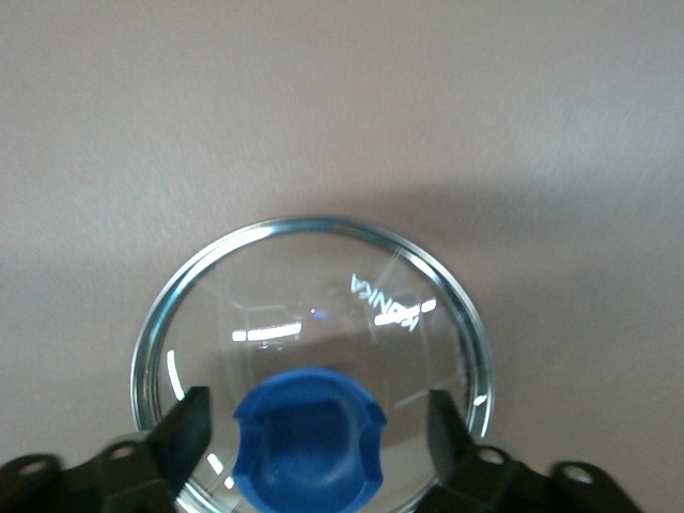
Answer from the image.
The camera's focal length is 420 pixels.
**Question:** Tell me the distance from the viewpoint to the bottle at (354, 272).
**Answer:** no bottle in view

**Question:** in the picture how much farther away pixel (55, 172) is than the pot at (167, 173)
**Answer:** not visible

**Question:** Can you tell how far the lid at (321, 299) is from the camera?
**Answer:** about 7.9 inches

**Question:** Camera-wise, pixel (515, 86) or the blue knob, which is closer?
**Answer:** the blue knob

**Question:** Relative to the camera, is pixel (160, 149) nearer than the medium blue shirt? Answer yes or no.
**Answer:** not in the image

